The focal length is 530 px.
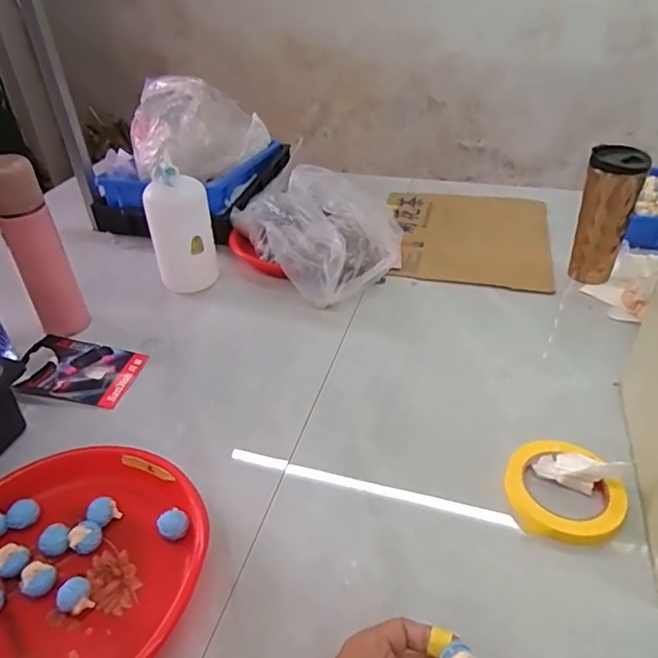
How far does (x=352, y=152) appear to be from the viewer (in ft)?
7.238

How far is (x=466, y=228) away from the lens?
0.973 m

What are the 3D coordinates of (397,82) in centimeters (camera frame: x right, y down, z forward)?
(26.2, -94.5, 201.5)

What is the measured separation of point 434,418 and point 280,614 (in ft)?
0.912

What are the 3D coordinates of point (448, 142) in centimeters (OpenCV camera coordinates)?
(48.9, -76.2, 215.7)

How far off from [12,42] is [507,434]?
271.9 cm

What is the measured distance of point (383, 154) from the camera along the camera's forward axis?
2.183 metres

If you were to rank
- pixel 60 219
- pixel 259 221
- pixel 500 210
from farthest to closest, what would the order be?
1. pixel 60 219
2. pixel 500 210
3. pixel 259 221

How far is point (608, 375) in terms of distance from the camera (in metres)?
0.664

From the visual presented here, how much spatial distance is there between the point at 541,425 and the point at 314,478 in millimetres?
269

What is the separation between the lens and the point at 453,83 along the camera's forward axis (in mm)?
2005

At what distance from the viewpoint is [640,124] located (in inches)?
73.95

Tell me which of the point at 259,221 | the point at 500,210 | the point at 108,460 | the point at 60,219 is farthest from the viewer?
the point at 60,219

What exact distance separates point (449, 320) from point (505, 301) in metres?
0.094

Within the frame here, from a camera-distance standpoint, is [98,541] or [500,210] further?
[500,210]

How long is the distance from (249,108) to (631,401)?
6.516ft

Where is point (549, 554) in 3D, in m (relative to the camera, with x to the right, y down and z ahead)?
(0.203, 0.207, 0.495)

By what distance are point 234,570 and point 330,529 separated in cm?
9.6

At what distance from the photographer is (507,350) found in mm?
713

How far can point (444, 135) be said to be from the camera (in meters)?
2.144

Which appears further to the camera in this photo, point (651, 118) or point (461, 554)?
point (651, 118)

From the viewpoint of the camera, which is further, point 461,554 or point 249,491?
point 249,491

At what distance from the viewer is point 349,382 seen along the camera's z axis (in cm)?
67.6
